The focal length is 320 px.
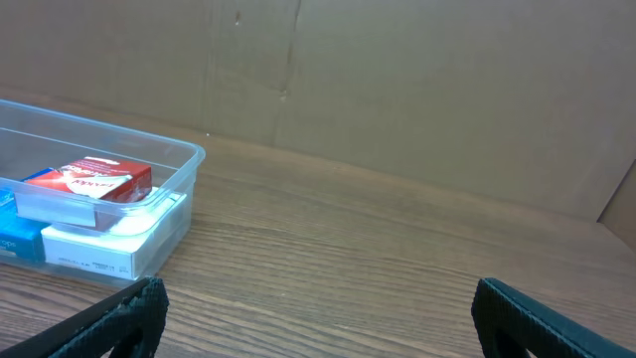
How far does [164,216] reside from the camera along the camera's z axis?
0.319 meters

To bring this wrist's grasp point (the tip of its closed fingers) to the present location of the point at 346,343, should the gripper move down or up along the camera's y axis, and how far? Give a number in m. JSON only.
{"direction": "down", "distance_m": 0.114}

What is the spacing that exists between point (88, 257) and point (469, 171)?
0.606 m

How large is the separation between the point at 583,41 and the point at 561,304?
41.3cm

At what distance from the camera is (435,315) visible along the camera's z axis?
33.9 cm

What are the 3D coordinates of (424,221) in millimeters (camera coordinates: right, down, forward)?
(171, 68, 503)

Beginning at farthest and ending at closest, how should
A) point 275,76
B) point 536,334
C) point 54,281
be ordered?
point 275,76 > point 54,281 > point 536,334

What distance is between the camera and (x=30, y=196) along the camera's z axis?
0.265m

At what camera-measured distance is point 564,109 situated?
555mm

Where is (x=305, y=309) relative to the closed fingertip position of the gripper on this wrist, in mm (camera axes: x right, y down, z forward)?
(-9, 94, 218)

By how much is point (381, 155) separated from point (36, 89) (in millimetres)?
697

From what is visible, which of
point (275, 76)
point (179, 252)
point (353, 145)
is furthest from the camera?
point (353, 145)

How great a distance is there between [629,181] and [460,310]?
0.501 metres

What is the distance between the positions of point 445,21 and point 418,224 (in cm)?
33.0

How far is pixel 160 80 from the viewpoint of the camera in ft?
1.987

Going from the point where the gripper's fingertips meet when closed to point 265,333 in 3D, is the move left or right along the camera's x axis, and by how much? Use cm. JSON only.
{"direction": "left", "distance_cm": 4.3}

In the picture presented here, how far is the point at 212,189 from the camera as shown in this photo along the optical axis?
46.2 cm

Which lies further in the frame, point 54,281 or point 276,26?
point 276,26

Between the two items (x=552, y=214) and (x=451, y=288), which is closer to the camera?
(x=451, y=288)

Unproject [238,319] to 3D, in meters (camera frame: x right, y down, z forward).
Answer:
(-0.068, 0.127, 0.288)

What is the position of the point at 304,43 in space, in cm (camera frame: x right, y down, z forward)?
(-1.8, -23.1, 55.4)

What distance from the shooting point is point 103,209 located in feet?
0.854

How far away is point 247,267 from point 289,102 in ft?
1.135

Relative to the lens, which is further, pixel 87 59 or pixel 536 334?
pixel 87 59

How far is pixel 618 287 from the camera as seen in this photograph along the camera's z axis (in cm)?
45.0

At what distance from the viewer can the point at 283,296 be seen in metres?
0.320

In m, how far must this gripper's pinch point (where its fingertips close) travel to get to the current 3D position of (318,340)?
0.221
